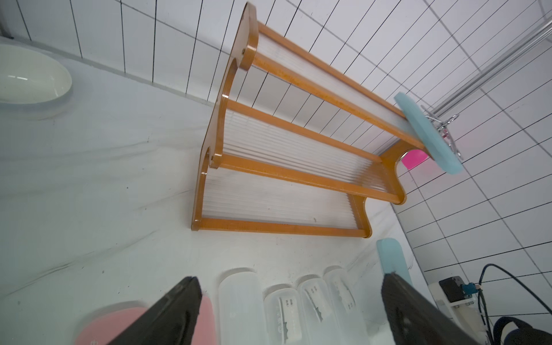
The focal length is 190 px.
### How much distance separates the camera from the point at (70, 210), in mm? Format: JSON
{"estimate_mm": 286}

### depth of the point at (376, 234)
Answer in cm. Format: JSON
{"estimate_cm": 65.3}

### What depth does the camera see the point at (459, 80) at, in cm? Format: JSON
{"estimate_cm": 65.5}

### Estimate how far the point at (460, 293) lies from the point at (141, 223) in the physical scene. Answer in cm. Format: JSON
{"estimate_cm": 52.7}

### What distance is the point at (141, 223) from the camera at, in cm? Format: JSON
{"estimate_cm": 32.3}

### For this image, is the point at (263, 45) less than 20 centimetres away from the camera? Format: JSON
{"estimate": false}

